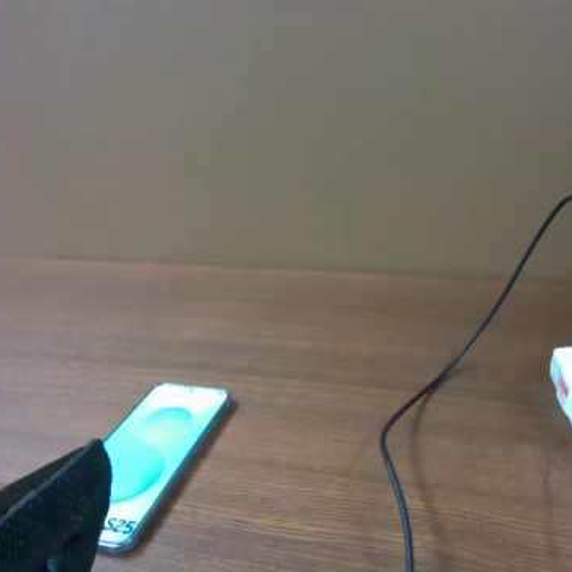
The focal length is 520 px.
Seen from the wrist camera, the phone is offset from the fingertips by fifteen centimetres to the left.
In the pointing direction, the distance still to close between the jaws and the phone is twenty-one centimetres.
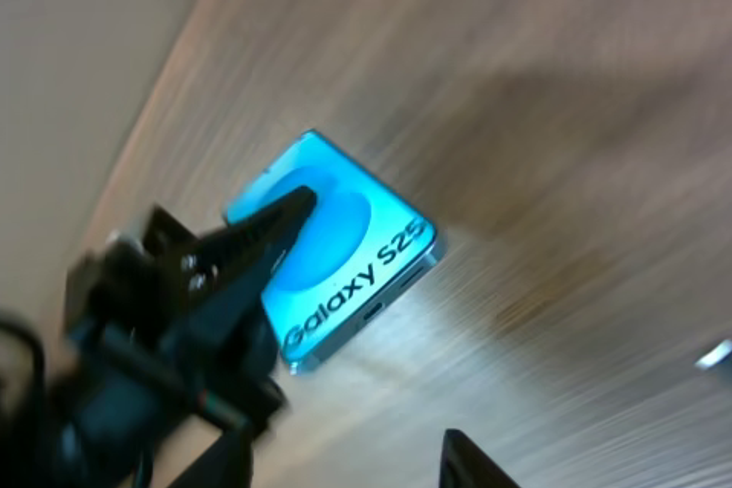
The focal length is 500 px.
In the pointing direction, the distance still to close between the jaws and the phone is nine centimetres.
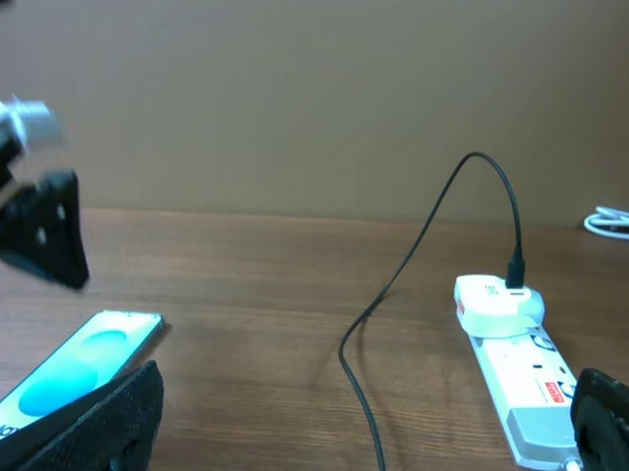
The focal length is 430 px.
In the pointing direction, the distance still to close between the jaws and the phone is twenty-one centimetres.
